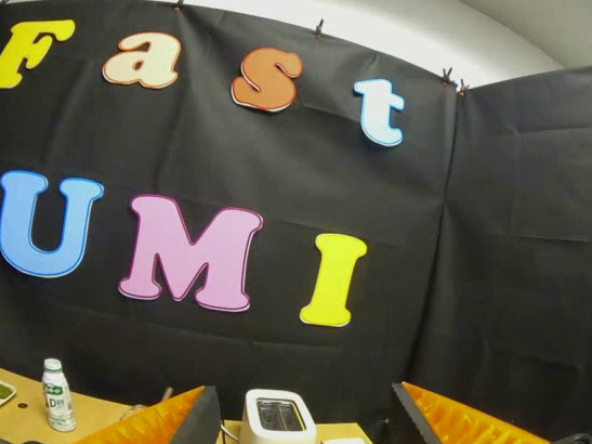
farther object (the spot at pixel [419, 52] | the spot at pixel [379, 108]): The spot at pixel [419, 52].
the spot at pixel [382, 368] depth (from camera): 106.6 centimeters.
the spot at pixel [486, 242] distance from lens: 103.2 centimeters.
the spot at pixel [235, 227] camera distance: 97.5 centimeters.
